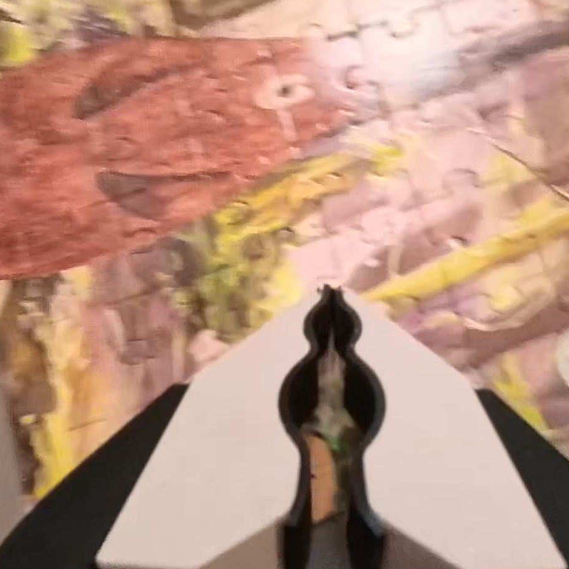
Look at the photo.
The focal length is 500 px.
Of the two, the spot at pixel [255, 11] and the spot at pixel [409, 221], the farther is the spot at pixel [255, 11].
The camera is separated from the spot at pixel [27, 318] by 168 mm.
Between the spot at pixel [319, 342] and the spot at pixel [65, 405], the one lying at greater depth is the spot at pixel [65, 405].
From where the picture was taken, the spot at pixel [26, 61] is about 195 mm away.
